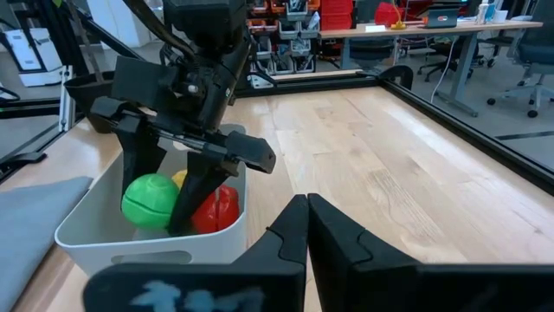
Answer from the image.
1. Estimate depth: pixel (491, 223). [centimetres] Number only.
29
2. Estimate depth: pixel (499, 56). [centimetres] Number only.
396
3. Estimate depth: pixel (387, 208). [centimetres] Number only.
32
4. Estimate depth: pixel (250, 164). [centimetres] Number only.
24
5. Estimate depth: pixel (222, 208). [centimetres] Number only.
27
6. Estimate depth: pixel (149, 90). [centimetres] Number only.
20
